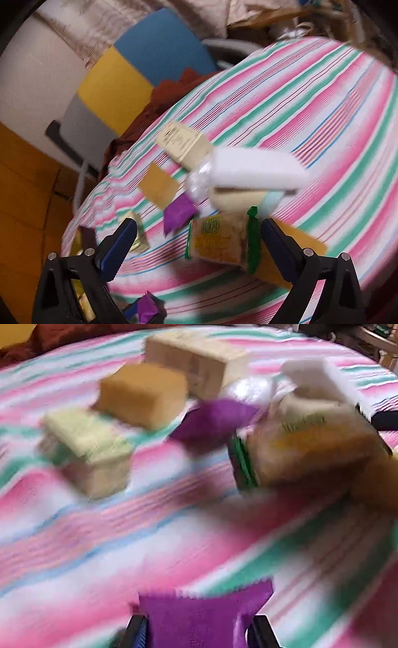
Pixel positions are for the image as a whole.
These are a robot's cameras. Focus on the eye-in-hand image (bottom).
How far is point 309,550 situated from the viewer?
17.2cm

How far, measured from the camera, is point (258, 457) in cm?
21.0

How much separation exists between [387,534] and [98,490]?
0.198 metres

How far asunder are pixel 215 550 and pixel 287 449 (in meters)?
0.091

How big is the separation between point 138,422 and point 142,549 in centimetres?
12.4

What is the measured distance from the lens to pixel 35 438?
21.2 centimetres

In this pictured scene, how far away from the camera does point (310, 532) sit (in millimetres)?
184

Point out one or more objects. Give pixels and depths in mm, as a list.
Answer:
- tan sponge block (143,393): 234 mm
- white block (321,378): 235 mm
- cream box (197,361): 280 mm
- small yellow-green box (88,451): 165 mm
- rust-red cloth (85,331): 439 mm
- striped table (5,542): 146 mm

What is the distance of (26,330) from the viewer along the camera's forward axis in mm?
688

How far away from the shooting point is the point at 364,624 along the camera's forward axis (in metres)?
0.137

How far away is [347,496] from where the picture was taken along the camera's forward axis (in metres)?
0.216

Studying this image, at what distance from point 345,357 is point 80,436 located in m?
0.586

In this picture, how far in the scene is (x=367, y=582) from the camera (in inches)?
6.26

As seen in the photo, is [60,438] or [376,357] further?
[376,357]

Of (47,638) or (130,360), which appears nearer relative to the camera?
(47,638)

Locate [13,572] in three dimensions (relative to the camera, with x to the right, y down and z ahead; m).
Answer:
(-0.096, 0.041, 0.134)

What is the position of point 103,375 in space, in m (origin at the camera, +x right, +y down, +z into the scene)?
(-0.104, -0.126, 0.319)

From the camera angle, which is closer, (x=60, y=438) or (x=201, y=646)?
(x=201, y=646)
